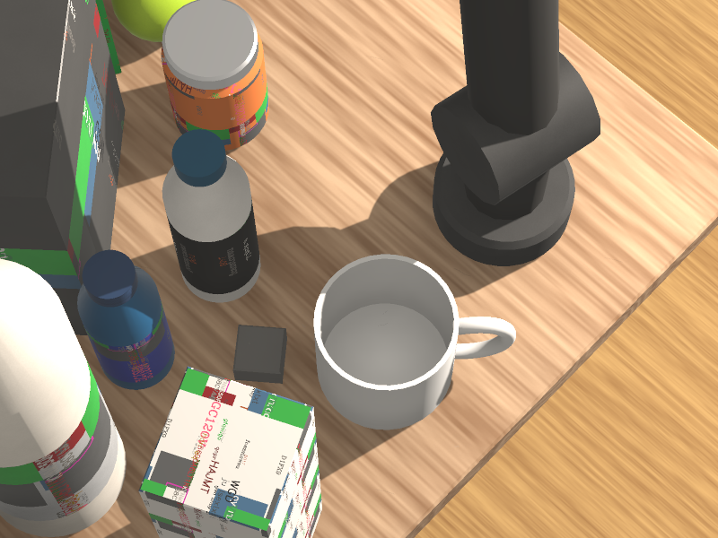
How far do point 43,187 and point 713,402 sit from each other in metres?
1.256

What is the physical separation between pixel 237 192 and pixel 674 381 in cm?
112.0

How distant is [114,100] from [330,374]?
23.9 centimetres

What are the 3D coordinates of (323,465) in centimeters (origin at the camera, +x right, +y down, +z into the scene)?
(-2.2, 12.2, 109.6)

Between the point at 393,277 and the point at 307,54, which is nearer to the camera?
the point at 393,277

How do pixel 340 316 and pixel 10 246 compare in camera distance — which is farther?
pixel 340 316

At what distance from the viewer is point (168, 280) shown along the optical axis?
3.750 ft

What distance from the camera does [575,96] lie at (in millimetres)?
1027

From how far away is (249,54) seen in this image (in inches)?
43.02

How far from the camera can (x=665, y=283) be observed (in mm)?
2088

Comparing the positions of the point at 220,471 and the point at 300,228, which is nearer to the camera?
the point at 220,471

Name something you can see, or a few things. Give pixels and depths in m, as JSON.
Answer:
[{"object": "block", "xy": [260, 353], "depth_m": 1.102}, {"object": "bottle", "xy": [211, 218], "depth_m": 1.023}]

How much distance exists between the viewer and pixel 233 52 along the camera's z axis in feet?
3.586

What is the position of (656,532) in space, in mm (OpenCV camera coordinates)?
(332, 294, 1975)

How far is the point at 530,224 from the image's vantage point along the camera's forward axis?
1119 millimetres

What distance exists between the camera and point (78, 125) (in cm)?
101.8

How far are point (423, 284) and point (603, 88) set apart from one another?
214mm

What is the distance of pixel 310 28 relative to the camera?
3.981ft
